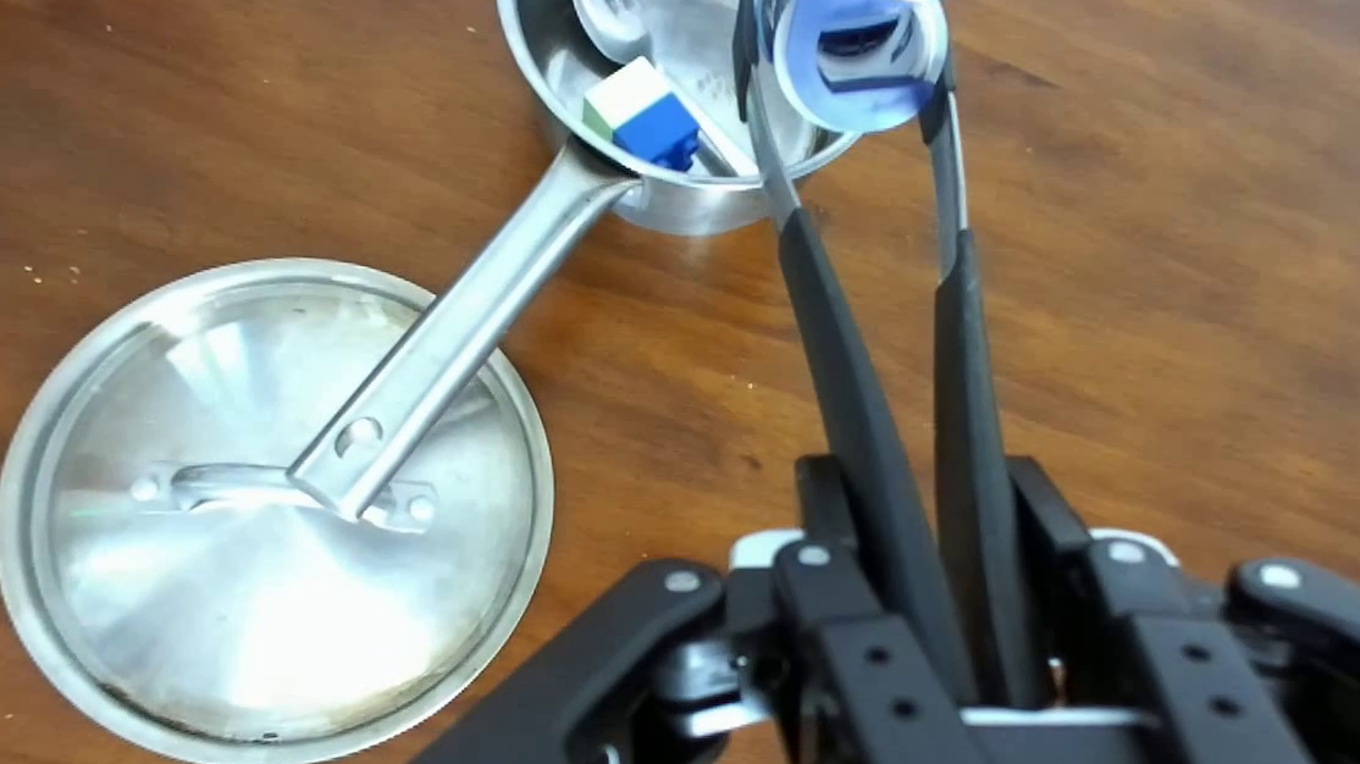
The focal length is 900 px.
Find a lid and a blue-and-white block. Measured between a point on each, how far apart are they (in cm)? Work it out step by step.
Lid: at (276, 631), depth: about 33.7 cm
Blue-and-white block: at (654, 125), depth: about 34.3 cm
Offset in the image plane: about 23.9 cm
Depth offset = 34.3 - 33.7 = 0.6 cm
Distance = sqrt(offset in the image plane^2 + depth offset^2) = sqrt(23.9^2 + 0.6^2) = 23.9 cm
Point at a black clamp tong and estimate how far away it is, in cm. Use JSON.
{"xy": [862, 393], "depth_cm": 15.3}
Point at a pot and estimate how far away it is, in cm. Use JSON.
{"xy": [696, 205], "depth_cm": 35.1}
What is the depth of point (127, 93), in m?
0.36
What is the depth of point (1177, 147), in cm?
47.9
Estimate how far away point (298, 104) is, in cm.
37.9
